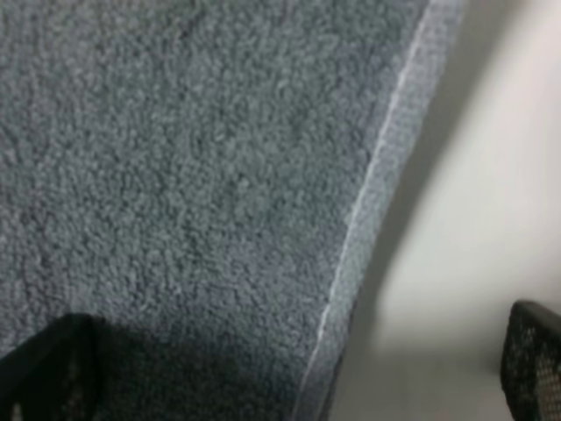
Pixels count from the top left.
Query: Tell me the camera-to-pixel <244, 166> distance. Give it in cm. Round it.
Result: 10
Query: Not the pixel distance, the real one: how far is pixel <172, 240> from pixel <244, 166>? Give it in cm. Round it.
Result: 2
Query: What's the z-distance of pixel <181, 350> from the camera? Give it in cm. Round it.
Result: 11
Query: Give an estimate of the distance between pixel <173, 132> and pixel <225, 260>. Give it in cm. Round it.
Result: 3
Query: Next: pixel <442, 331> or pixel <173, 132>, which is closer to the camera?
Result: pixel <173, 132>
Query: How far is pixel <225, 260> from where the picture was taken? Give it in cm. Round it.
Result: 10
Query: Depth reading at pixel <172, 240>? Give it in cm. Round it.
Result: 10
